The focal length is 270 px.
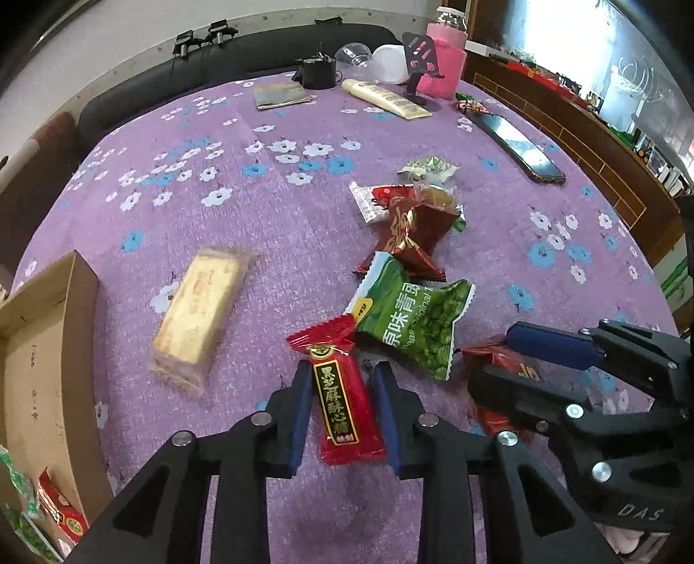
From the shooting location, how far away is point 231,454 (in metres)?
0.060

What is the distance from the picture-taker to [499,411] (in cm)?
8.9

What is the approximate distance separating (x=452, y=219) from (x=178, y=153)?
304 millimetres

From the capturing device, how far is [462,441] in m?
0.067

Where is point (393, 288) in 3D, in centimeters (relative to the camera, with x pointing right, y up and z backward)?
(2.4, 0.6, -12.7)

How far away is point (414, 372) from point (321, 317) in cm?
5.7

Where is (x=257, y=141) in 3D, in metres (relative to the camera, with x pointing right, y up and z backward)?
(-0.092, 0.169, -0.238)

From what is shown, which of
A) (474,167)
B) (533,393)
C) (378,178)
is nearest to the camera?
(533,393)

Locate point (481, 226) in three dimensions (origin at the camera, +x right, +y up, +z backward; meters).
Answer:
(0.108, 0.058, -0.183)

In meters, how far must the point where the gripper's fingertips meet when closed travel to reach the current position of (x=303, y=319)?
0.034

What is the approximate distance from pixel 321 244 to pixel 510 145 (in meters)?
0.295

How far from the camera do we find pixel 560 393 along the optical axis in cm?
6.9

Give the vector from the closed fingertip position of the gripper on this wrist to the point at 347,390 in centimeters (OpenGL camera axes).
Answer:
(0.2, -0.2, 2.4)

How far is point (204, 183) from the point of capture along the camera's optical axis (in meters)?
0.202

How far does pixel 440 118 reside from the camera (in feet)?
0.944

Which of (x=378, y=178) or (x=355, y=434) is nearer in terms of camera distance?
(x=355, y=434)

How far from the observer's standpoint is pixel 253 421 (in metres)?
0.076

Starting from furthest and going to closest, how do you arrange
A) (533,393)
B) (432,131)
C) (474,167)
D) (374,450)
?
(432,131) → (474,167) → (374,450) → (533,393)

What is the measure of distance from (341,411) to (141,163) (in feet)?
1.207

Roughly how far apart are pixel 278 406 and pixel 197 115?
0.457 meters

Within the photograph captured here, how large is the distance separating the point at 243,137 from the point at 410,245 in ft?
0.782

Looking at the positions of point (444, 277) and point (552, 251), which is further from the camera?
point (552, 251)

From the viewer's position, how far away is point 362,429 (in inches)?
4.01

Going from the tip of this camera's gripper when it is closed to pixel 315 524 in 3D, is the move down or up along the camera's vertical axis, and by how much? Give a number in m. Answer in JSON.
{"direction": "down", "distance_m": 0.069}

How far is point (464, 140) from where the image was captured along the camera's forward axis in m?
0.257

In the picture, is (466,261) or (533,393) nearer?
(533,393)

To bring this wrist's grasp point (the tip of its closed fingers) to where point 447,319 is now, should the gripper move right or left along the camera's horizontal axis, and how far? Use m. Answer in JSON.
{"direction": "right", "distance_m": 0.049}
